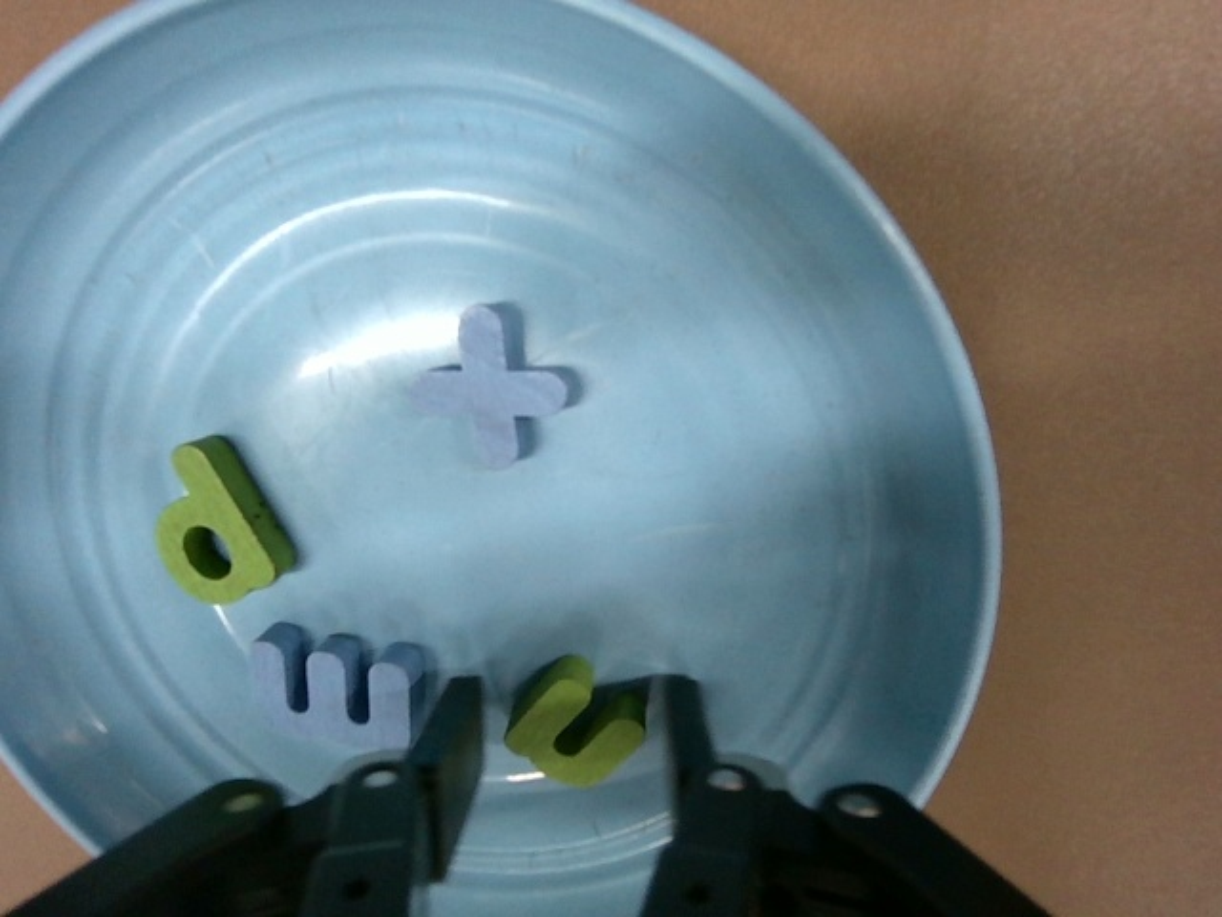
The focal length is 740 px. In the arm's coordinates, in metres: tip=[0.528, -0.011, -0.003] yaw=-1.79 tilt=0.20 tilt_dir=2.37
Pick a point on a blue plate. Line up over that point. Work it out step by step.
Blue plate: pixel (821, 247)
Spot straight below the gripper: (570, 746)
Gap right in the image: about 0.046 m
Gap up in the image: about 0.105 m
Image right, in the arm's axes = (cos(yaw), sin(yaw)) = (cos(-1.79), sin(-1.79)) = (-0.217, -0.976)
Image up, in the arm's axes = (-sin(yaw), cos(yaw)) = (0.976, -0.217)
Move = gap right * image right + gap up * image up = 0.046 * (-0.217, -0.976) + 0.105 * (0.976, -0.217) = (0.092, -0.068) m
Goal = tip + move = (0.528, -0.011) + (0.092, -0.068) = (0.620, -0.079) m
Length of the move = sqrt(0.092^2 + (-0.068)^2) = 0.114 m
Lined up to begin with (within 0.02 m)? 0.114 >= 0.02, so no
